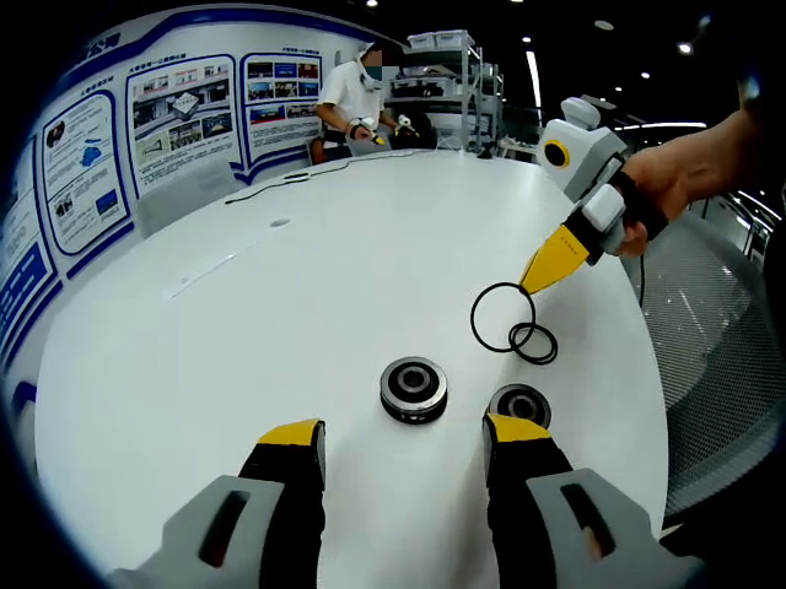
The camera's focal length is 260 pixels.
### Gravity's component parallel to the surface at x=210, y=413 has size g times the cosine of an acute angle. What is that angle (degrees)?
90 degrees

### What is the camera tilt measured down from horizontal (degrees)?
37 degrees

